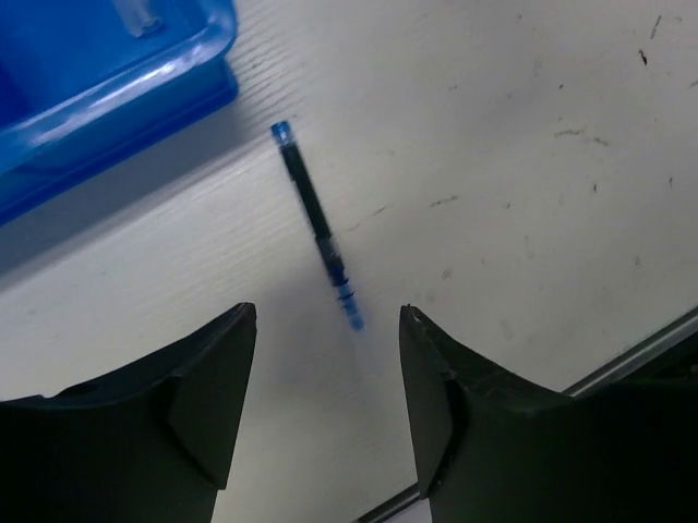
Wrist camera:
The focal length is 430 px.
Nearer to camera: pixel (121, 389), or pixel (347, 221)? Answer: pixel (121, 389)
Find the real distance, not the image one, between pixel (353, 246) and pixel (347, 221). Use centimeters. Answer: 1.4
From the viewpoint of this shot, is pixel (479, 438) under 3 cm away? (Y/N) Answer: N
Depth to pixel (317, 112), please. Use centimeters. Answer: 21.1
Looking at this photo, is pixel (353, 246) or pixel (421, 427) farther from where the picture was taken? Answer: pixel (353, 246)
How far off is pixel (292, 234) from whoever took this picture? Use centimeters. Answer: 21.9
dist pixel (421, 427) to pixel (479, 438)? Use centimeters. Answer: 4.9
